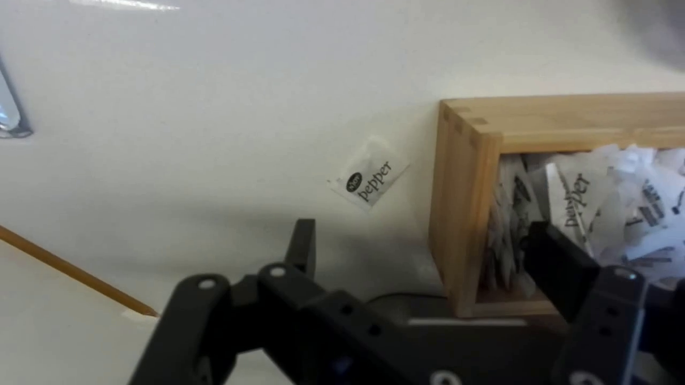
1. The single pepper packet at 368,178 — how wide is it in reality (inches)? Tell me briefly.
1.5 inches, roughly.
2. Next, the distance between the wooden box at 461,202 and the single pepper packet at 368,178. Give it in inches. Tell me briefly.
2.4 inches
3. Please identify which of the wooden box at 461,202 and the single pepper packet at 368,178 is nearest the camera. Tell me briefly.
That's the wooden box.
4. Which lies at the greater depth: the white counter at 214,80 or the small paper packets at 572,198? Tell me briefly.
The white counter is further away.
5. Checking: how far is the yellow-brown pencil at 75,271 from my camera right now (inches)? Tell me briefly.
About 9.3 inches.
